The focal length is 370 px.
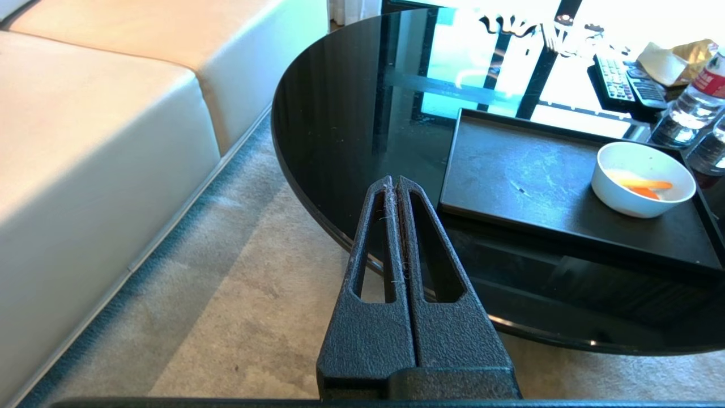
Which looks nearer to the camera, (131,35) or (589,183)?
(589,183)

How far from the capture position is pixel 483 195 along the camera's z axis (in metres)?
0.523

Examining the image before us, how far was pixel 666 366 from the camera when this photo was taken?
0.816m

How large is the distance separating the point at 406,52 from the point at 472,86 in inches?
7.08

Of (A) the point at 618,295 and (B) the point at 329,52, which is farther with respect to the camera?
(B) the point at 329,52

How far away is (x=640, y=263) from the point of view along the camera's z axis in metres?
0.459

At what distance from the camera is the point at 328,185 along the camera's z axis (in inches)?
20.69

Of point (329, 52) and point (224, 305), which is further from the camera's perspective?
point (224, 305)

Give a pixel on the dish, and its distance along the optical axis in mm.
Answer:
(643, 178), 532 mm

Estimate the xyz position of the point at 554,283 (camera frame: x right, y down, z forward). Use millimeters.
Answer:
(228, 85, 435)

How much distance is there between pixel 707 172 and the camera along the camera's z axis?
1.938ft

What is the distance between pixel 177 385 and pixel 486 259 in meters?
0.683

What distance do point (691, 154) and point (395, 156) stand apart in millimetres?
520

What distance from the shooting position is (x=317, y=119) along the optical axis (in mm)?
630

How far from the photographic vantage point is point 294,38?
4.060 ft

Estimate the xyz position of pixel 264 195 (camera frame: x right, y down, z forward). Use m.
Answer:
(-0.294, -0.050, 1.126)

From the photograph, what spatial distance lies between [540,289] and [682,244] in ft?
0.716

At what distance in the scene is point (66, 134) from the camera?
630mm
